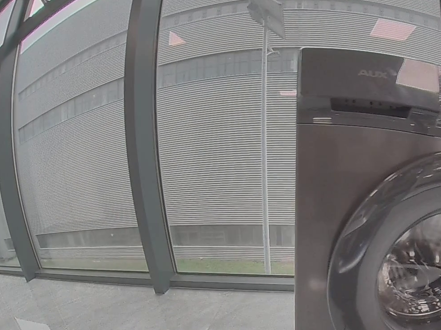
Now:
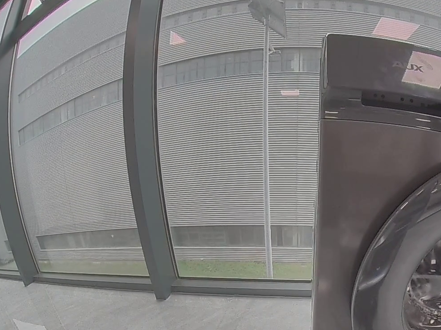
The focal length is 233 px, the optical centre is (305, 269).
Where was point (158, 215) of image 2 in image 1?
[158, 213]
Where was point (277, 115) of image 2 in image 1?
[275, 114]
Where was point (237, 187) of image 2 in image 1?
[233, 186]
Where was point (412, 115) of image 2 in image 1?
[378, 117]
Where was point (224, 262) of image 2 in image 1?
[220, 257]
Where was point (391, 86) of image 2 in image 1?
[357, 93]
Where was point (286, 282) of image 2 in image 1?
[280, 277]
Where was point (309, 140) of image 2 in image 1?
hidden
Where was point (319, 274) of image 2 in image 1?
[299, 267]
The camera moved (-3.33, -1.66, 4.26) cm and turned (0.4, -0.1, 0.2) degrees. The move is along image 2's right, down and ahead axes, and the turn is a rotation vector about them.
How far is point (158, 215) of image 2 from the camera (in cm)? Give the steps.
In image 1: (158, 213)
Lens distortion: too large to triangulate
Depth ~ 103.7 cm
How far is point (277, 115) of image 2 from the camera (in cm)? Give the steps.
In image 1: (275, 114)
Lens distortion: too large to triangulate
Depth ~ 88.9 cm
